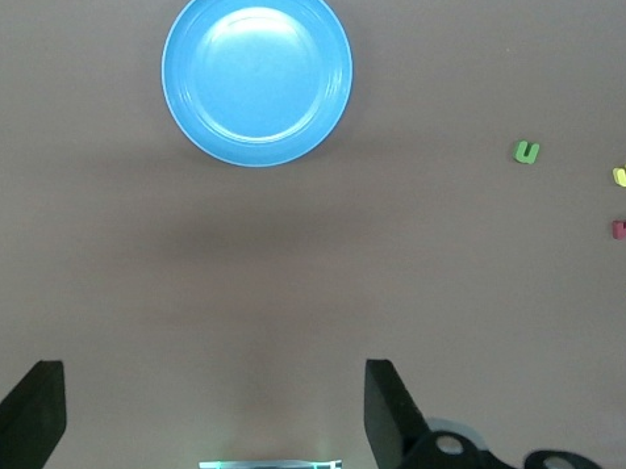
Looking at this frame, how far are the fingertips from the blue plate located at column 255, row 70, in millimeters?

417 mm

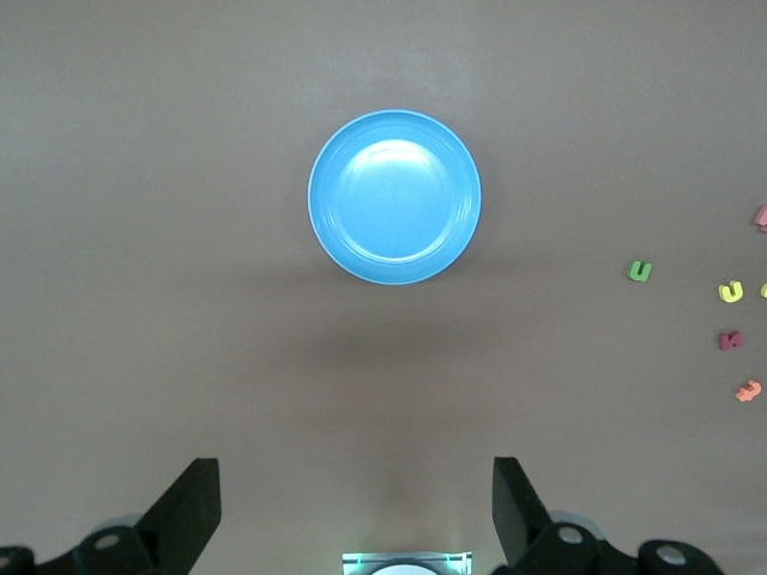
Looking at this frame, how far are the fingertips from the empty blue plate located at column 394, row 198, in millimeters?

417 mm

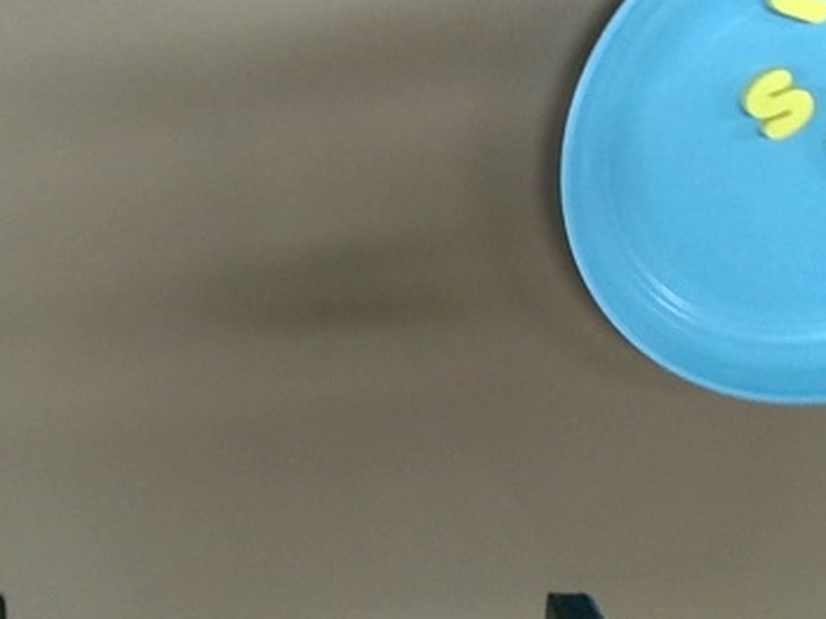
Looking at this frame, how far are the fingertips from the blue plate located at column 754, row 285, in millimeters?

263 mm

